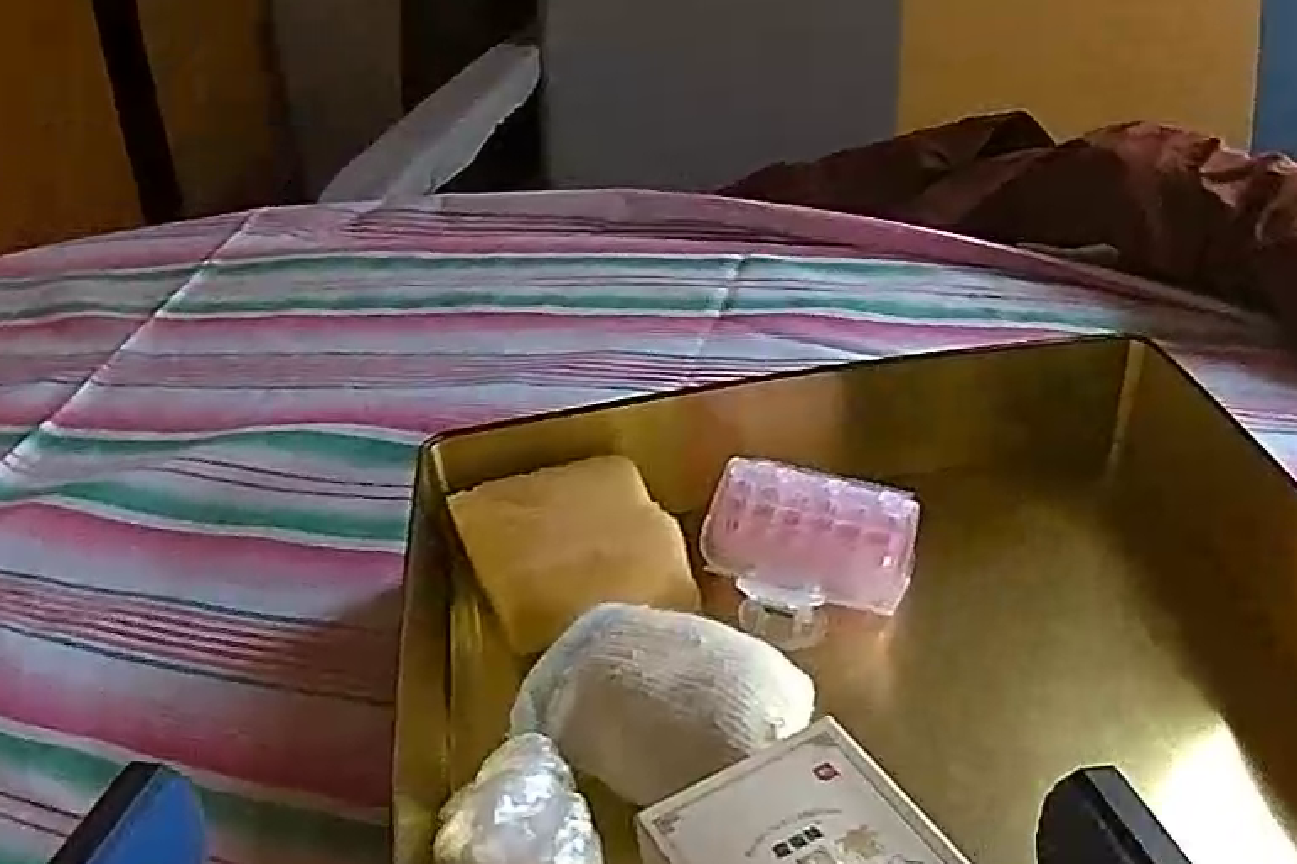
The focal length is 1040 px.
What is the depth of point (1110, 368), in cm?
35.4
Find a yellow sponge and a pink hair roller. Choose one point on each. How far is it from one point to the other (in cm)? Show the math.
Yellow sponge: at (575, 548), depth ≈ 31.5 cm
Pink hair roller: at (811, 548), depth ≈ 31.4 cm
Difference in the image plane ≈ 7.2 cm
Depth difference = 31.5 - 31.4 = 0.1 cm
Distance = √(difference in the image plane² + depth difference²) = √(7.2² + 0.1²) = 7.2 cm
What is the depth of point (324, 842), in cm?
27.2
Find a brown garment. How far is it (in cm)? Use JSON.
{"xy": [1215, 236], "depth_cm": 43.7}
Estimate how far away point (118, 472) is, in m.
0.429
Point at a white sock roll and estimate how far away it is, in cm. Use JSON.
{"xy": [667, 701], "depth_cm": 25.1}
